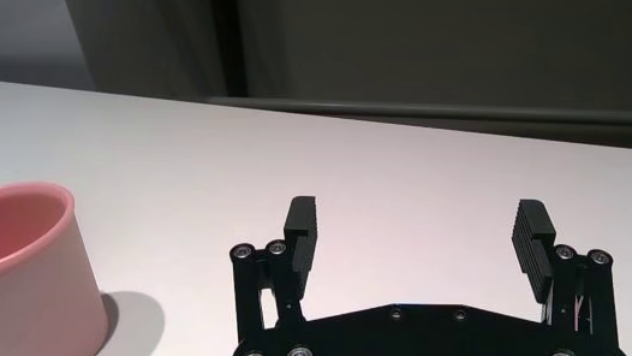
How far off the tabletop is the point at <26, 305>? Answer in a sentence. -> It's 57 mm up.
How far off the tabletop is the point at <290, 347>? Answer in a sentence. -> Its height is 127 mm.
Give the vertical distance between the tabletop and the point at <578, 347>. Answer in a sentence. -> Its height is 126 mm.
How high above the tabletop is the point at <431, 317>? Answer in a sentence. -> Its height is 127 mm.
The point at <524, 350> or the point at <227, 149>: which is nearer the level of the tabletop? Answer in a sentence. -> The point at <227, 149> is lower.
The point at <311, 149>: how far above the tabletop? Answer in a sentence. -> Its height is 0 mm.
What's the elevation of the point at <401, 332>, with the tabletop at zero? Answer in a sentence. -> Its height is 127 mm.
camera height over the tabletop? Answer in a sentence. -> It's 222 mm up.
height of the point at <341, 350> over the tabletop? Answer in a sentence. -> Its height is 127 mm.
